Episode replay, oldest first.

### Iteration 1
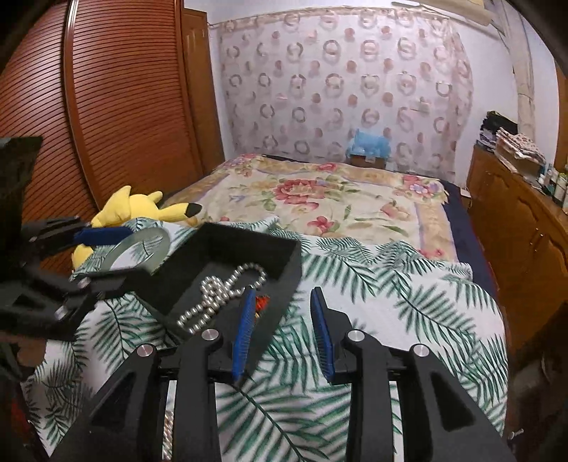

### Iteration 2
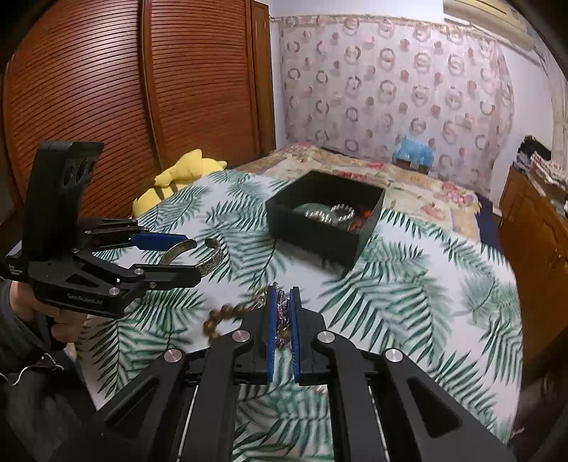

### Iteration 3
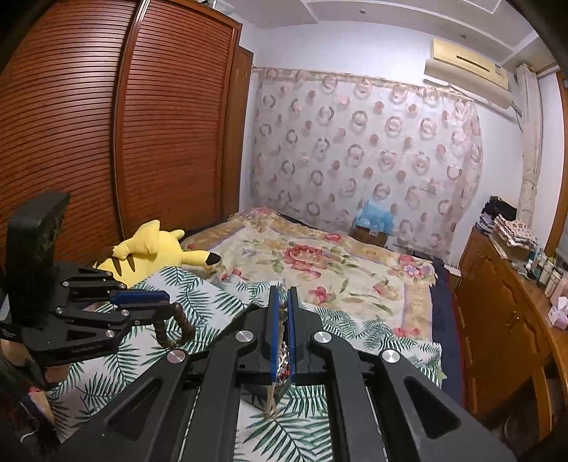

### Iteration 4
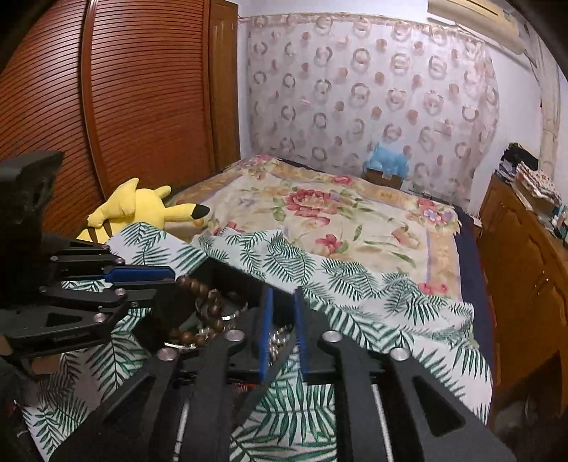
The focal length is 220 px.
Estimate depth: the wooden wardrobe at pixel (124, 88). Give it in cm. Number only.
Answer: 58.0
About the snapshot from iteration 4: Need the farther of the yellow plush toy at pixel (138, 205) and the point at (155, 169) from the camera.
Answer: point at (155, 169)
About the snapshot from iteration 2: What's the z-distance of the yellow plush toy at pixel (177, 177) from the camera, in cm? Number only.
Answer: 71.4
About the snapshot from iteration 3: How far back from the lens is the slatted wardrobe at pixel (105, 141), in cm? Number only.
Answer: 65.0
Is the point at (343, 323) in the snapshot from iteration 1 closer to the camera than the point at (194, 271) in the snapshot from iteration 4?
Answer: Yes
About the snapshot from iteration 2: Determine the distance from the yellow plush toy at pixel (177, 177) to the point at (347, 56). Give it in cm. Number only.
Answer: 191.0
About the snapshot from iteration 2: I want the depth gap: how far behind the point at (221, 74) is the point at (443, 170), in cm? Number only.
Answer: 59.7
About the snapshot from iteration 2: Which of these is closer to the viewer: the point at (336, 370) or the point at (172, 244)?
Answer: point at (336, 370)
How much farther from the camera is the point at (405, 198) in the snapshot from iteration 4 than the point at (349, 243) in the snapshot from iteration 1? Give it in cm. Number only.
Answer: 37.0
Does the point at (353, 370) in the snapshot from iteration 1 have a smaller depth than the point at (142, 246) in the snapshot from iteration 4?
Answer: Yes
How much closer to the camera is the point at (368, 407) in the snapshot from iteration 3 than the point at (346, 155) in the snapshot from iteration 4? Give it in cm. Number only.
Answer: 177.0
